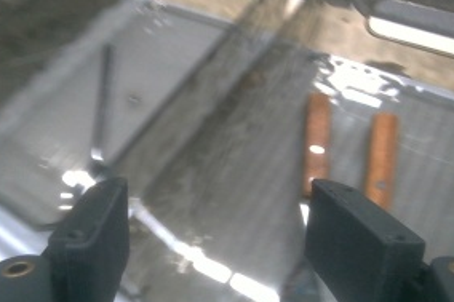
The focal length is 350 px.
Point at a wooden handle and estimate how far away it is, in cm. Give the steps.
Location: (386, 120)
Opposite edges: (370, 159), (395, 162)
Apparent span = sqrt((395 - 370)^2 + (162 - 159)^2) = 25 px
Real span: about 1.7 cm
Distance from the camera = focal length * real span / apparent span = 350 * 1.7 / 25 = 23.8 cm
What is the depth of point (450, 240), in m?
0.206
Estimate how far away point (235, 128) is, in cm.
21.8
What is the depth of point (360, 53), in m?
0.283
